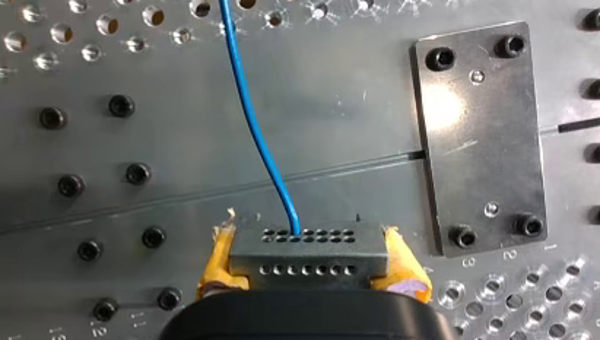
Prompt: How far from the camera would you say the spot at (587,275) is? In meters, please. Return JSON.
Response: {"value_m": 0.213}

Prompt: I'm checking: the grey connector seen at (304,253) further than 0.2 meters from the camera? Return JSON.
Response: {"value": false}

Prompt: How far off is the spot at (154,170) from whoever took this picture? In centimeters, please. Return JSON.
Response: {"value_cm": 19.9}

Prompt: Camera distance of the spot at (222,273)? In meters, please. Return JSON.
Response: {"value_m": 0.112}

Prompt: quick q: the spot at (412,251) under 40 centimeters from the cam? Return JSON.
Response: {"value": true}

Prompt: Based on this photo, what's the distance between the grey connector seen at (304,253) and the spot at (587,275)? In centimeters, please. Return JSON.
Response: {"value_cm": 17.5}

